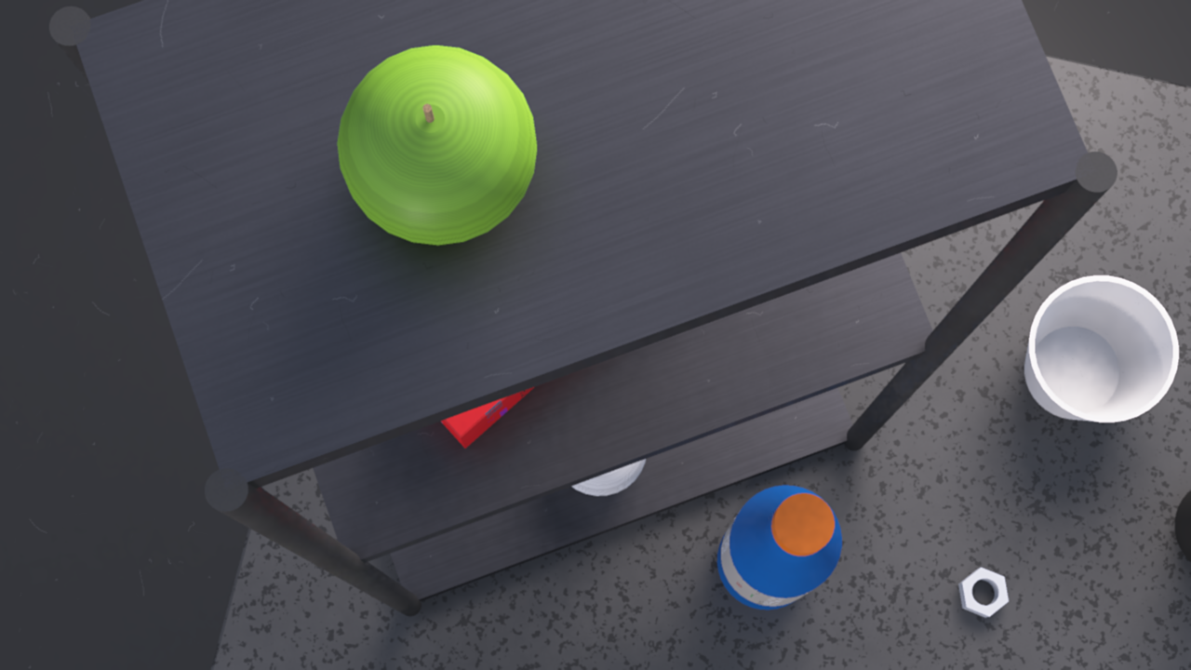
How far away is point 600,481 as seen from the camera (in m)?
1.16

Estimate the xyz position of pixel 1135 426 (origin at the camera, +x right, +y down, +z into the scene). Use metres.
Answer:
(0.335, 0.057, 1.229)

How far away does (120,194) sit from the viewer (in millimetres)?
2055

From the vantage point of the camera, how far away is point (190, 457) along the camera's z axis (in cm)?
200.2

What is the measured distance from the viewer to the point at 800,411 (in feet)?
3.98

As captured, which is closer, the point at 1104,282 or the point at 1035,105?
the point at 1035,105

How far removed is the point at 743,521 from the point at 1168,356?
28.9 cm

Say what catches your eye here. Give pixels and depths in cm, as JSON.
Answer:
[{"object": "bottle", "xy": [779, 547], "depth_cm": 100.9}]

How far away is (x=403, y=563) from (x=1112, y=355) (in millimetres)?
457

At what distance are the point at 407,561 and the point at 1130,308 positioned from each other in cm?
46.1

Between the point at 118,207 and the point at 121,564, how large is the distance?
368 mm

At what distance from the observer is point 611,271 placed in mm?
624

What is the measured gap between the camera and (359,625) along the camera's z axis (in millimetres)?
1206

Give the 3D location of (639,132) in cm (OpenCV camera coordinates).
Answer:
(1.4, -6.5, 63.3)

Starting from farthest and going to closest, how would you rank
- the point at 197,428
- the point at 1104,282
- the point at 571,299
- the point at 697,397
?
the point at 197,428, the point at 1104,282, the point at 697,397, the point at 571,299

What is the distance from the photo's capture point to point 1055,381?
4.036 feet

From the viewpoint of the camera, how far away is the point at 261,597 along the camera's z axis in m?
1.21

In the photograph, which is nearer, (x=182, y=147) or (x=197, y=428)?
(x=182, y=147)
